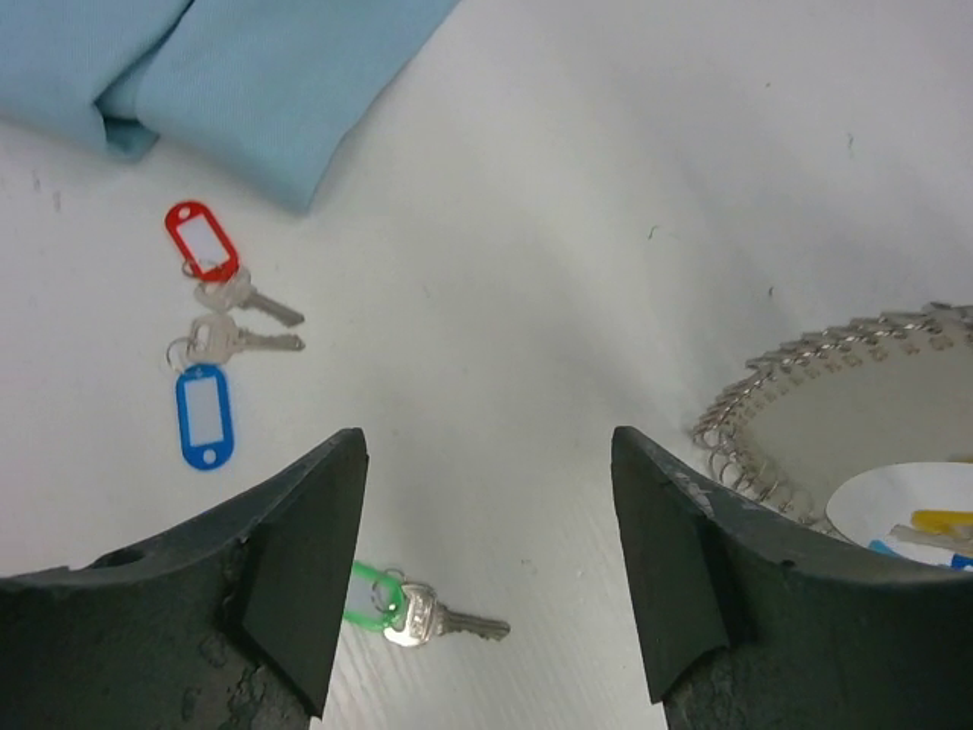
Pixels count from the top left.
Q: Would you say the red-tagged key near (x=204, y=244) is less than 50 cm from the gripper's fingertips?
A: yes
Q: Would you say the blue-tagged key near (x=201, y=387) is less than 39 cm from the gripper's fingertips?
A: yes
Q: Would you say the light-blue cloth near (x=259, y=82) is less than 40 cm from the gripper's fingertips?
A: yes
